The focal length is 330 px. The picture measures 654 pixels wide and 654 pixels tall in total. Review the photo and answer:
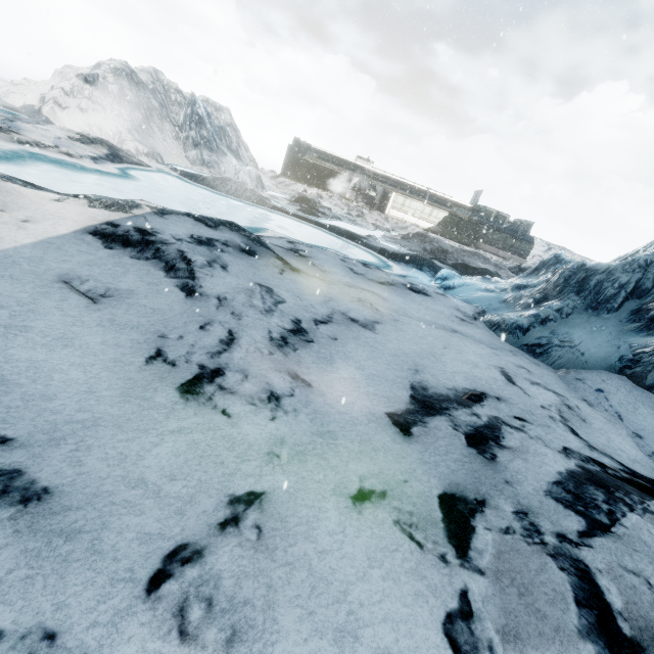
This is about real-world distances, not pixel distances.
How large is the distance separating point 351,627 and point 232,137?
3641cm

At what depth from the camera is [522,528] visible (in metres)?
3.22

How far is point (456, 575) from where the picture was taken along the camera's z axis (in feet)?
8.75

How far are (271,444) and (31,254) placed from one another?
503 cm

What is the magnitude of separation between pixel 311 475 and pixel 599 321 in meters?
11.1

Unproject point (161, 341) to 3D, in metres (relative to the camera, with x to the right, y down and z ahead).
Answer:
(-2.24, 0.20, 4.44)

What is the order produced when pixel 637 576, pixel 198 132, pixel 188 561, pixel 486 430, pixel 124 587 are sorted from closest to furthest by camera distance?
pixel 124 587, pixel 188 561, pixel 637 576, pixel 486 430, pixel 198 132

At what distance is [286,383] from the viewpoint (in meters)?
4.40

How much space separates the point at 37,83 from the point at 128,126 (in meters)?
8.43

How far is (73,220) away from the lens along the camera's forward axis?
6492 mm

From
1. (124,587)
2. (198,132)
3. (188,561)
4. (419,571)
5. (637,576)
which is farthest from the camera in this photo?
(198,132)

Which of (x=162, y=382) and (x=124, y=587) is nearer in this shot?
(x=124, y=587)

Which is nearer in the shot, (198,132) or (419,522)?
(419,522)

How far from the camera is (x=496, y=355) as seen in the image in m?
8.74

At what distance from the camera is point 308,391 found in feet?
14.6

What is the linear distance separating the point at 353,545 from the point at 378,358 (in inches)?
155

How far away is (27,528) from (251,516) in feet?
4.72

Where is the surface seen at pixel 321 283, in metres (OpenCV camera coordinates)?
(-0.16, -1.22, 9.17)

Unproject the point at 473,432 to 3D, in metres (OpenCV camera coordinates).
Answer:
(2.07, 1.50, 4.62)

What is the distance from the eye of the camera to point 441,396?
217 inches

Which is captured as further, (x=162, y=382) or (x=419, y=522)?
(x=162, y=382)

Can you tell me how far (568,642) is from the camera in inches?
96.3

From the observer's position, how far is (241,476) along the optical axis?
2.95 meters
